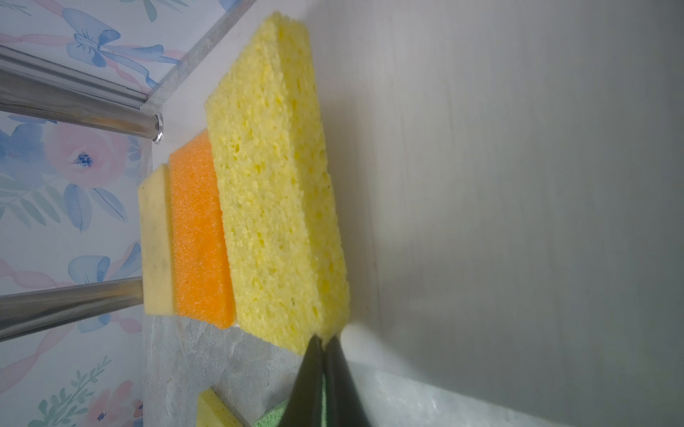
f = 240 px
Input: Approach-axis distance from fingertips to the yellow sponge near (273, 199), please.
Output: approx. 0.028 meters
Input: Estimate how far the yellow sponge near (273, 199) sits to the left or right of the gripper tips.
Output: left 0.019 meters
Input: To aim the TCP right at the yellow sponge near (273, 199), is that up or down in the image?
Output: up
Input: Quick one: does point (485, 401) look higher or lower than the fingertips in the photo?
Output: lower
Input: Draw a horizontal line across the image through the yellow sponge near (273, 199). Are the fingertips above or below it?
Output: below
